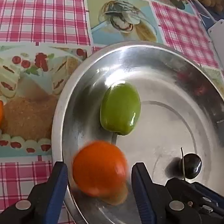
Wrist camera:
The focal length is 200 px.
How wide is the green fruit at pixel (120, 109), for grasping purposes? 3.6 cm.
In the actual world, the green fruit at pixel (120, 109) is how far from the steel bowl at pixel (192, 67)? 12.7 cm.
What's the depth of the dark cherry at pixel (191, 166) in this frame? 18.9 cm.
